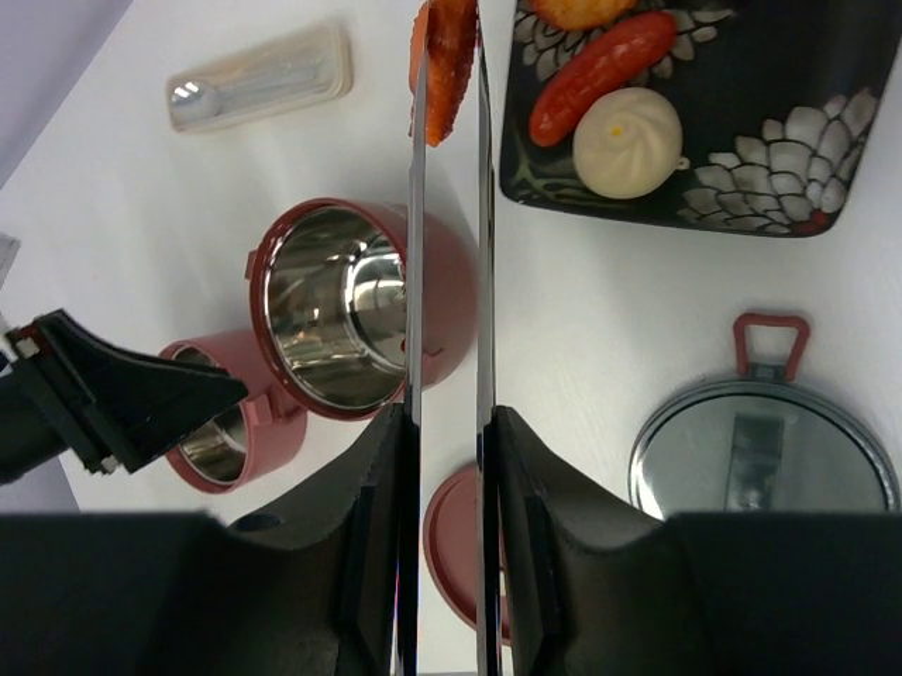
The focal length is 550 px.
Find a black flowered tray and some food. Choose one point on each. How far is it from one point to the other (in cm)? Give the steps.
Black flowered tray: pixel (775, 83), depth ≈ 28.3 cm
Food: pixel (637, 42), depth ≈ 29.1 cm
Difference across the image ≈ 7.4 cm
Depth difference = 29.1 - 28.3 = 0.8 cm
Total distance = √(difference across the image² + depth difference²) = √(7.4² + 0.8²) = 7.4 cm
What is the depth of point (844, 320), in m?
0.294
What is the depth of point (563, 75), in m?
0.312
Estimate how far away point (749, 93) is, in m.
0.290
